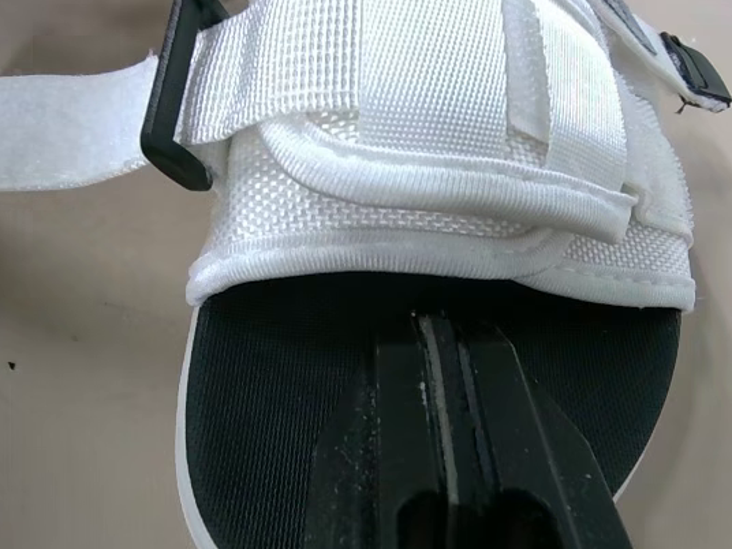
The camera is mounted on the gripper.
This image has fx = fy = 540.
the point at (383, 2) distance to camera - 8.6 centimeters
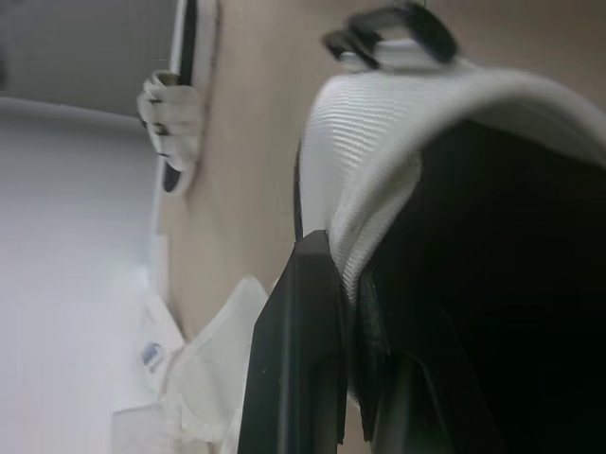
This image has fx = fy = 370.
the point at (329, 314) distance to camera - 6.2 centimeters
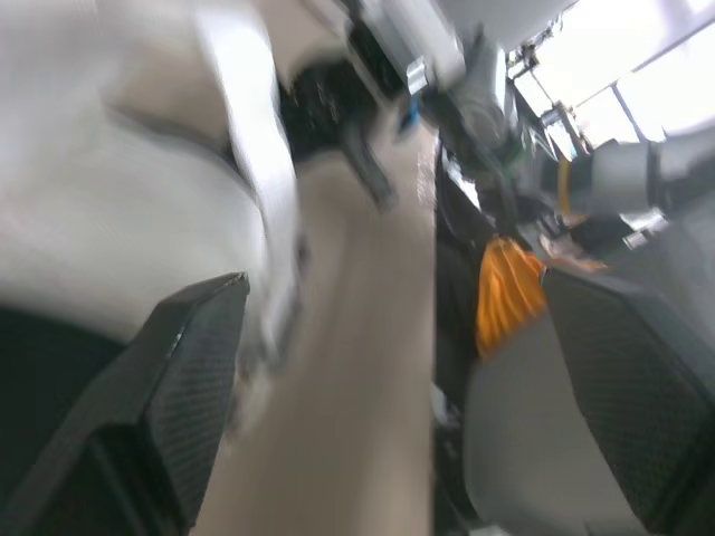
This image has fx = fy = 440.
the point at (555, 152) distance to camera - 39.1 centimeters
